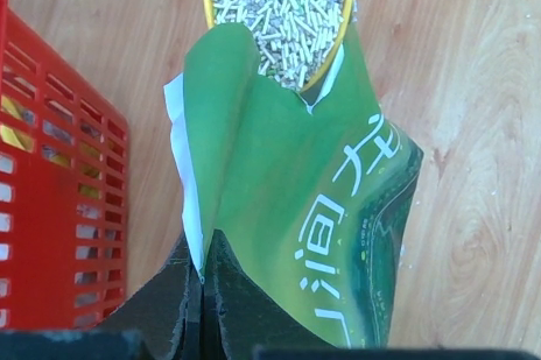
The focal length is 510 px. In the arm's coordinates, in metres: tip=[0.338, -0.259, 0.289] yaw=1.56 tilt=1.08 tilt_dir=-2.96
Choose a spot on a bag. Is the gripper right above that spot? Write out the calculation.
Bag: at (299, 170)
Spot straight below the gripper: (316, 253)
Gap right in the image ≈ 0.022 m (as if seen from straight overhead; perspective puts the point's pixel left of the landing spot)
Gap up in the image ≈ 0.027 m
Image right, in the arm's axes = (cos(yaw), sin(yaw)) = (cos(1.56), sin(1.56)) = (0.011, 1.000)
Image up, in the arm's axes = (-sin(yaw), cos(yaw)) = (-1.000, 0.011)
Move = gap right × image right + gap up × image up = 0.022 × (0.011, 1.000) + 0.027 × (-1.000, 0.011) = (-0.027, 0.022) m
New position = tip + move = (0.338, -0.259) + (-0.027, 0.022) = (0.311, -0.237) m
Length of the move = √((-0.027)² + 0.022²) = 0.035 m
Lined up (within 0.02 m)? 0.035 ≥ 0.02, so no
